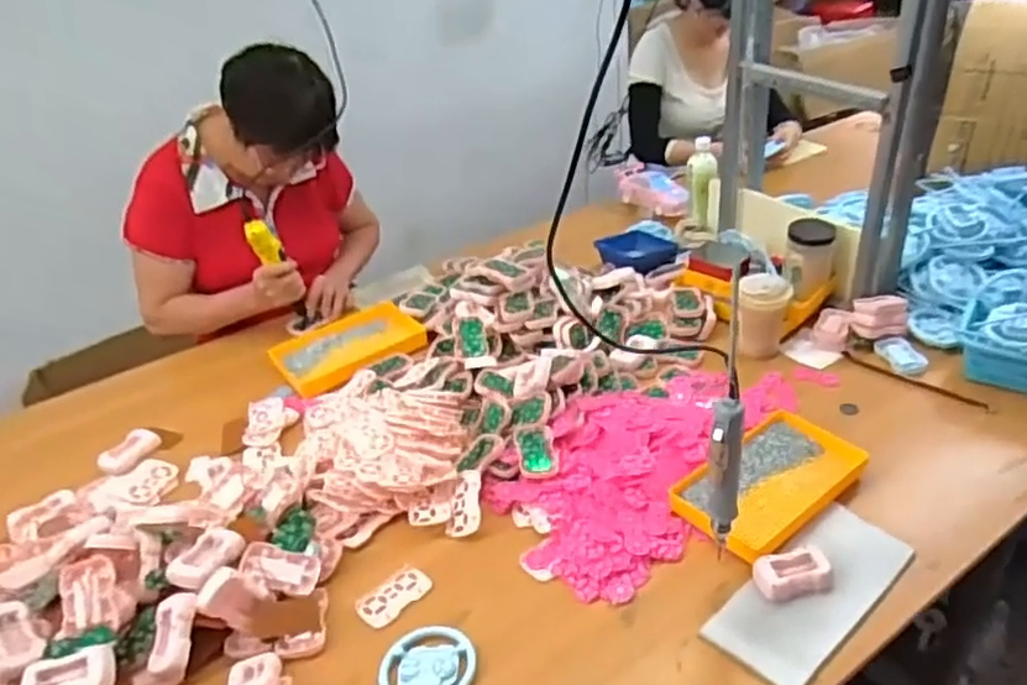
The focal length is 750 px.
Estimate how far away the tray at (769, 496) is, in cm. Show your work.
Opposite edges: (706, 535), (830, 432)
True span parallel to the image plane ≈ 21.6 cm
Span in the image = √((830 − 706)² + (535 − 432)²) = 161 px
Depth = focal length × true span ÷ span in the image = 750 × 21.6 ÷ 161 = 100.6 cm
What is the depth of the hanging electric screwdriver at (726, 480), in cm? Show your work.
Opposite edges: (731, 396), (717, 544)
True span parallel to the image plane ≈ 16.2 cm
Span in the image = √((731 − 717)² + (544 − 396)²) = 149 px
Depth = focal length × true span ÷ span in the image = 750 × 16.2 ÷ 149 = 81.5 cm
